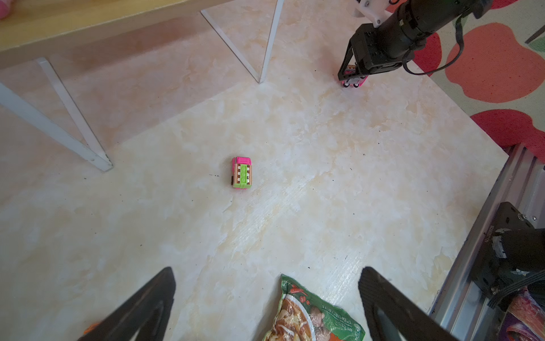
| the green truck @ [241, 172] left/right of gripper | left |
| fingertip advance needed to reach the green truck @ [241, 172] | 17.5 centimetres |
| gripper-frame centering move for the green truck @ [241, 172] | left by 3.5 centimetres; down by 3.9 centimetres |
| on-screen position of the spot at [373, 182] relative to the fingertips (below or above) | above |
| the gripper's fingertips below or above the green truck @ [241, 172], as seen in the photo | below |
